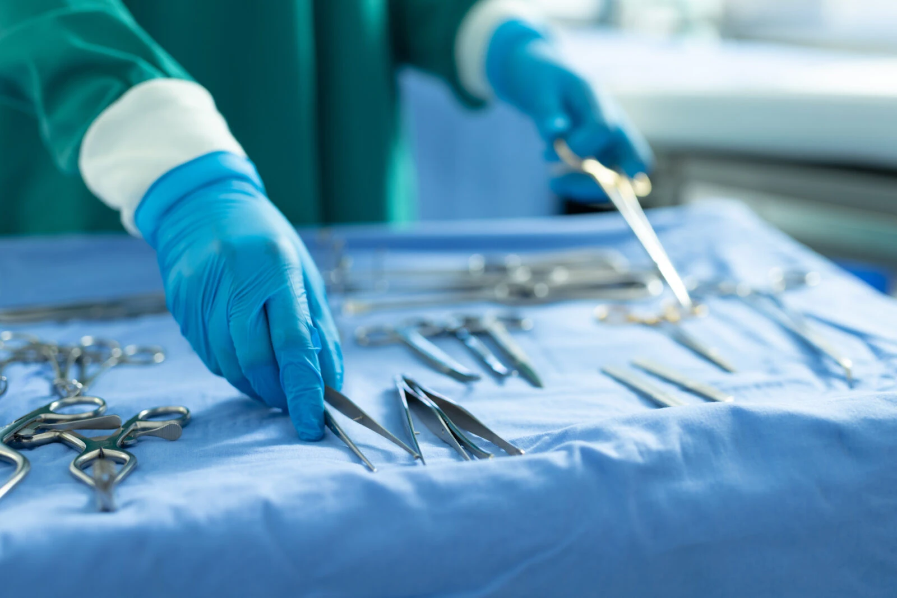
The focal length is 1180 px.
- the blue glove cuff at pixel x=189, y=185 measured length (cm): 7.2
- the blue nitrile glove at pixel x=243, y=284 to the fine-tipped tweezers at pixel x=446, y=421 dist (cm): 13.0
